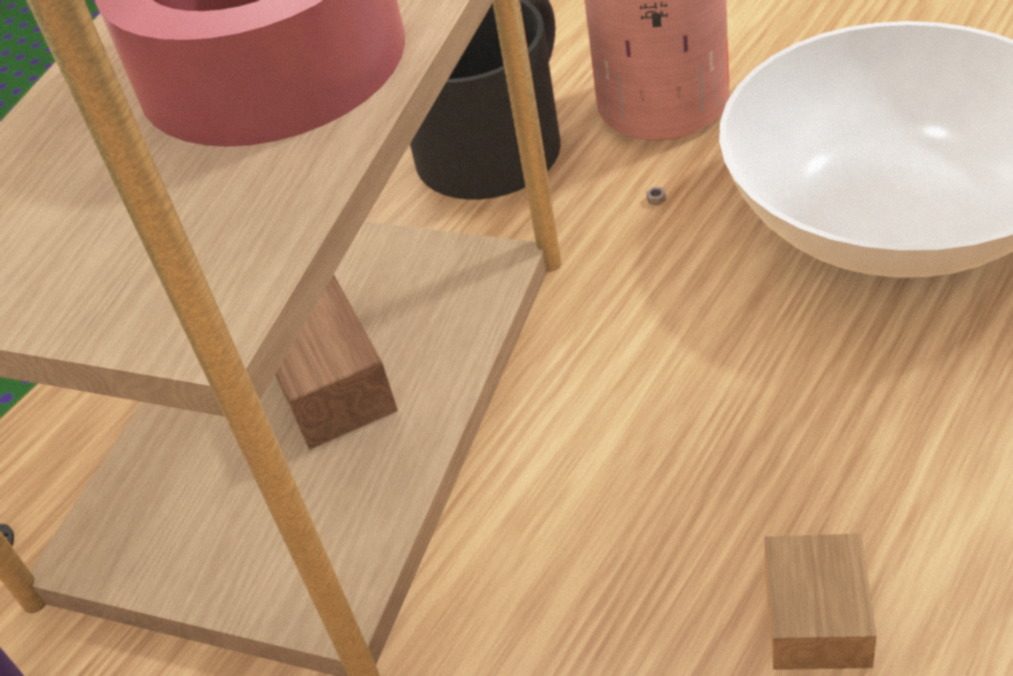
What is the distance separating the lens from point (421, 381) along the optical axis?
626 mm

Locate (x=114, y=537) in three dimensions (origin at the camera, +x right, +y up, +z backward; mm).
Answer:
(-179, -91, -588)

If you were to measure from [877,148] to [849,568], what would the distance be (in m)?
0.288

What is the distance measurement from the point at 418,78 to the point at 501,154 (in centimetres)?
21.7

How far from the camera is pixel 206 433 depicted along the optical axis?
2.046ft

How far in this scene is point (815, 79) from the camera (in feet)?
2.323

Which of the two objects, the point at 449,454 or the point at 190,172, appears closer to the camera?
the point at 190,172

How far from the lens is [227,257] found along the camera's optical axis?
44.5cm

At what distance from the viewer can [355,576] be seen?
1.815 ft

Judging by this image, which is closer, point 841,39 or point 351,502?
point 351,502

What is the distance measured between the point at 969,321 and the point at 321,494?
0.320 meters

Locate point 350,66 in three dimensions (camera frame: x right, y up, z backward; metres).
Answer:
(-0.059, 0.102, -0.484)

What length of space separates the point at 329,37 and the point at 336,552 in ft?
0.735

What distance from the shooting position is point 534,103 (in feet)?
2.014

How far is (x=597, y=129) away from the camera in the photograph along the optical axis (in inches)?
30.20

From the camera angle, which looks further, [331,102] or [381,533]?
[381,533]

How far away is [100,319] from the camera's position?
43.3cm

